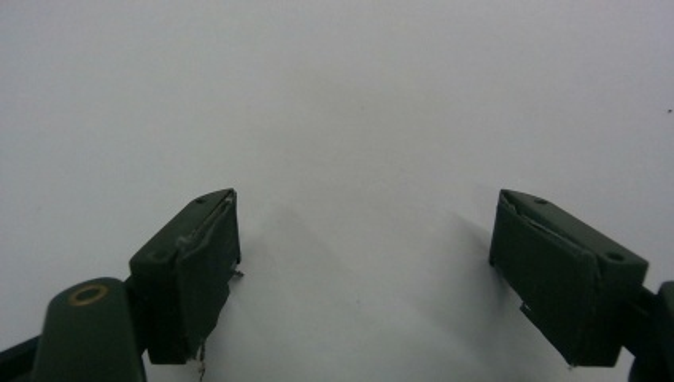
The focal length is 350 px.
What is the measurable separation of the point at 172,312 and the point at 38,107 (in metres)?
0.126

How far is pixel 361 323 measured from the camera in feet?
0.321

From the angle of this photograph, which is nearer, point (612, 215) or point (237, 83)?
point (612, 215)

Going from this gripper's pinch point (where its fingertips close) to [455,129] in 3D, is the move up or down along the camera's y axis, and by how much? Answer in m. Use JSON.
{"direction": "up", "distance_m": 0.029}

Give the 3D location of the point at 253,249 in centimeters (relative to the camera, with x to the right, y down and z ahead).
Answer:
(-2.6, 1.8, 10.8)

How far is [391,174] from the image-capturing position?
0.121 meters

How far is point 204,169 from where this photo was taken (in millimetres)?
121

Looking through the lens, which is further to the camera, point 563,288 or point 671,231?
point 671,231

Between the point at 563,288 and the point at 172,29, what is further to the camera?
the point at 172,29

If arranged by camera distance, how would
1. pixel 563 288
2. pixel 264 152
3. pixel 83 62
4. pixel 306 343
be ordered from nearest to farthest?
pixel 563 288 → pixel 306 343 → pixel 264 152 → pixel 83 62

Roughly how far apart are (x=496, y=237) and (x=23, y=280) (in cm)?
13.7

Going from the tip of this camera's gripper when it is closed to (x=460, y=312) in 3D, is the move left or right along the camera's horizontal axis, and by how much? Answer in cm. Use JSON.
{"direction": "right", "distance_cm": 2.7}

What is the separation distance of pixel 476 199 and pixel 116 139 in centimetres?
13.1

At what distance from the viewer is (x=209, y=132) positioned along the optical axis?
0.423 ft

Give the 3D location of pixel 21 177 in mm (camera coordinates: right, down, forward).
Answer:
(-110, -5, 120)

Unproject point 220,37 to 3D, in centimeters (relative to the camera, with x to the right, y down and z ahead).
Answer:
(-5.2, -6.9, 15.5)

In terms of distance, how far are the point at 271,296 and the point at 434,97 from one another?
9.6 centimetres

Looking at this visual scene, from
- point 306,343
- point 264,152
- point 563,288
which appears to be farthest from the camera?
point 264,152

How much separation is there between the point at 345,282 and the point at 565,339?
0.184ft

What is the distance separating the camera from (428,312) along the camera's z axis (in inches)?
3.91

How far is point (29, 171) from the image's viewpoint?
121 millimetres

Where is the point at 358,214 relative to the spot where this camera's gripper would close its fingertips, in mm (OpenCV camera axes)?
(-2, 1, 1)

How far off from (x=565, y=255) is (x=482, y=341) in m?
0.043

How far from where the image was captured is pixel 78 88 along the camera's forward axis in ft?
0.459

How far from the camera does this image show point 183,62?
0.482 feet

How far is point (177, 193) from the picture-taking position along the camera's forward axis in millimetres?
117

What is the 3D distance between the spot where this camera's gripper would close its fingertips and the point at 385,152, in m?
0.026
